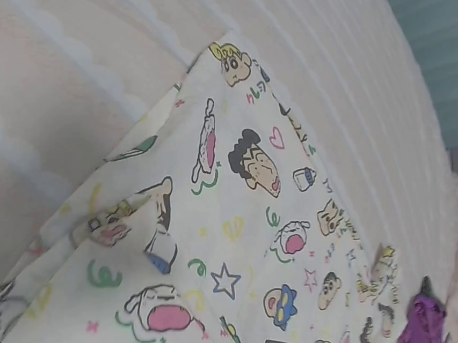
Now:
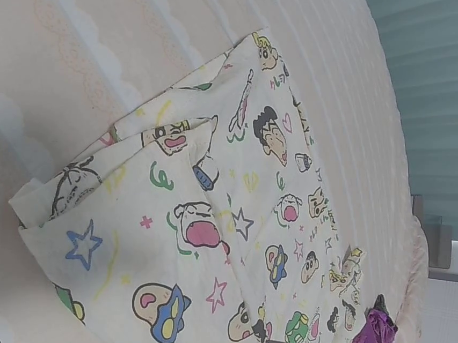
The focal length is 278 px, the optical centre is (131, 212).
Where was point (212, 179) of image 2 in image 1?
[168, 260]
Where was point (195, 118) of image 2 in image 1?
[135, 194]
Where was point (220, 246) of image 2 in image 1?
[192, 325]
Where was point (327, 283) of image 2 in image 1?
[354, 297]
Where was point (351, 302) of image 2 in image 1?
[389, 303]
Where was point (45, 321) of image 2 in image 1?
out of view
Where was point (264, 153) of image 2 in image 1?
[249, 187]
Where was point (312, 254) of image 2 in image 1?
[330, 276]
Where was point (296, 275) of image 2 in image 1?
[310, 306]
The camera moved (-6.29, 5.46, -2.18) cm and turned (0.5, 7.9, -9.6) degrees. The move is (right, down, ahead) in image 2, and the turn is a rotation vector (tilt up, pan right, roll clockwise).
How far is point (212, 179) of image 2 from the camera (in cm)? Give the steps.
In image 1: (168, 260)
Lens distortion: small
With the camera's turn undone = (168, 260) rotated by (-0.5, -7.9, 9.6) degrees = (121, 264)
Disparity in x = 121 - 212 = -91 px
Pixels from centre = 121 - 131 = -10 px
Depth = (focal length × move right - pixels from centre × move ahead) / disparity = (278 × (-6.29) - (-10) × (-2.18)) / (-91) = (-1748.62 - 21.8) / (-91) = -1770.42 / (-91) = 19.5 cm
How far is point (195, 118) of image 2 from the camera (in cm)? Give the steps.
In image 1: (135, 194)
Lens distortion: small
With the camera's turn undone = (135, 194) rotated by (-0.5, -7.9, 9.6) degrees = (99, 194)
Disparity in x = 99 - 195 = -96 px
Pixels from centre = 99 - 131 = -32 px
Depth = (focal length × move right - pixels from centre × move ahead) / disparity = (278 × (-6.29) - (-32) × (-2.18)) / (-96) = (-1748.62 - 69.76) / (-96) = -1818.38 / (-96) = 18.9 cm
